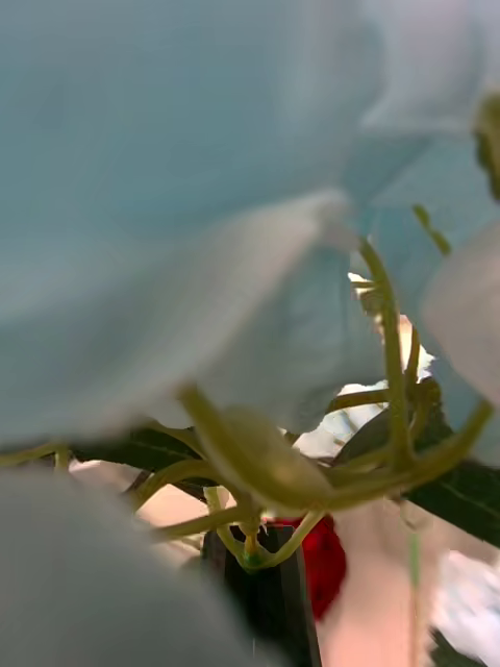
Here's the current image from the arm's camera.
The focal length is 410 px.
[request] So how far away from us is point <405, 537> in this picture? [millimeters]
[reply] 315
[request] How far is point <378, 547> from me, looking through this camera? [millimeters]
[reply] 319
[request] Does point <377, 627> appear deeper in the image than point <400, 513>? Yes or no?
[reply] No.
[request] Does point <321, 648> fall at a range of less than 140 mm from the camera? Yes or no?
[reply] No.
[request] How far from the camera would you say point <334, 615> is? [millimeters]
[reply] 300
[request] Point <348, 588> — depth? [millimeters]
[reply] 309
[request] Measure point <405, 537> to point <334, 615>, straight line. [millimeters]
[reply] 79
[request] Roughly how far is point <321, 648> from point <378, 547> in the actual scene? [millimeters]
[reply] 82
